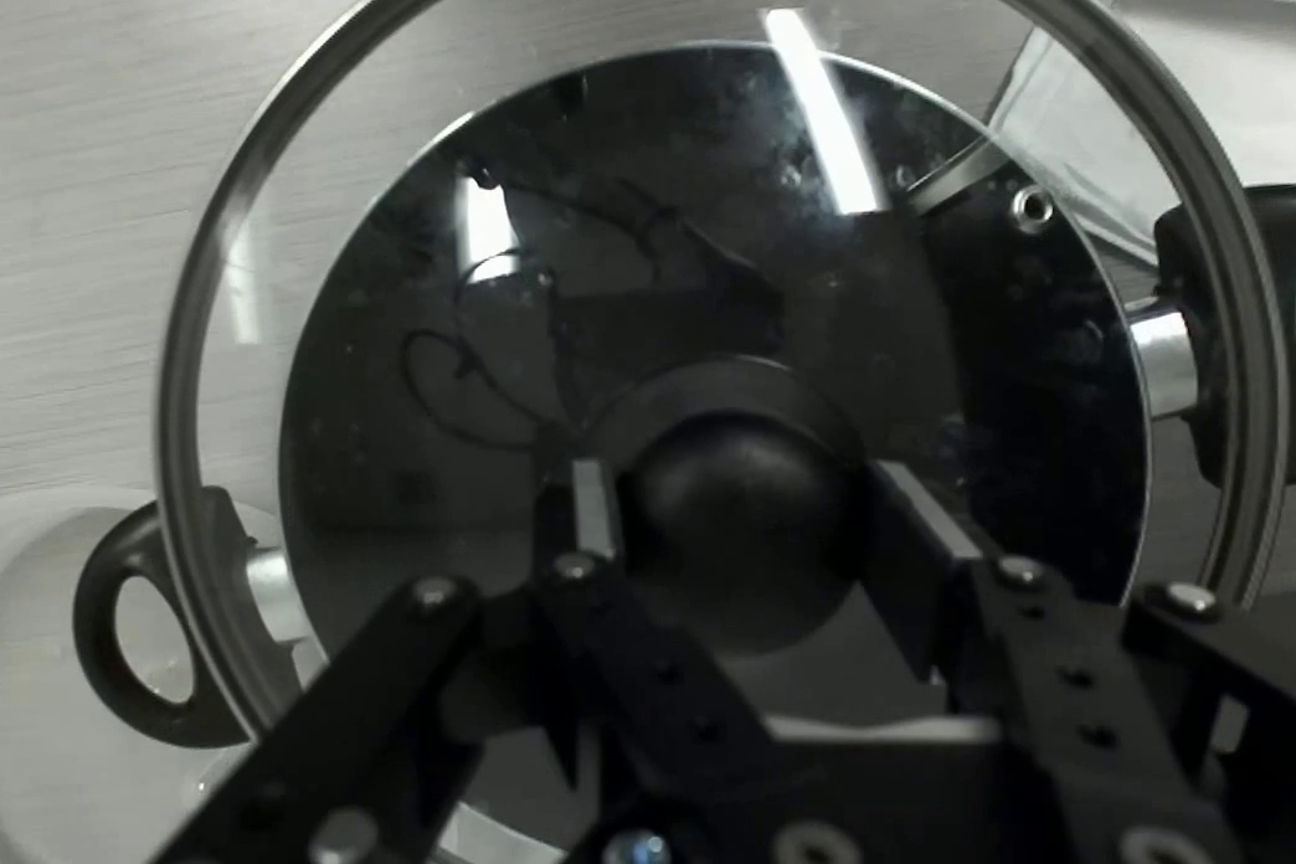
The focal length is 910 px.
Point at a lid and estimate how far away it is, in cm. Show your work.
Pixel: (630, 222)
Opposite edges: (165, 353), (1277, 335)
Size in pixels = sqrt((1277 - 165)^2 + (353 - 335)^2) = 1112 px
Physical size ≈ 24.4 cm
Distance from the camera = focal length * physical size / size in pixels = 910 * 24.4 / 1112 = 20.0 cm
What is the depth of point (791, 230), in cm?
19.9
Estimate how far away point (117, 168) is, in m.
0.36
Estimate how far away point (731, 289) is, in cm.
20.1
